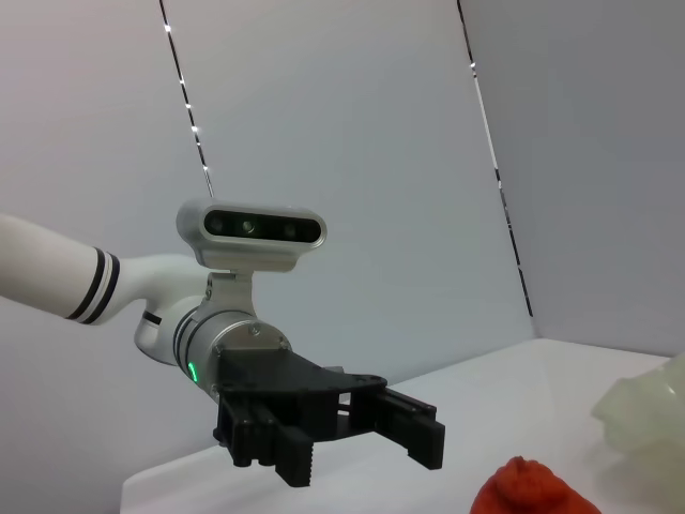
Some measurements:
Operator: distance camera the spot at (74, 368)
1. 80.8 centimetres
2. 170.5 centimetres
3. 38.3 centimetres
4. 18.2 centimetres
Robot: 1.
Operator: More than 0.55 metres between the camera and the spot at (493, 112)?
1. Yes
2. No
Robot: 1.
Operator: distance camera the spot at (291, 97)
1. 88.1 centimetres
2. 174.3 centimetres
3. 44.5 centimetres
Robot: 1.
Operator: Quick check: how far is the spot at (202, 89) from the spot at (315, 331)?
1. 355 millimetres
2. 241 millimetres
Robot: 1.
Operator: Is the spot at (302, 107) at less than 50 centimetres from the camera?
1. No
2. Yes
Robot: 1.
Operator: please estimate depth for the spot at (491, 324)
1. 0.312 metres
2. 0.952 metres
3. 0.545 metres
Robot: 2.
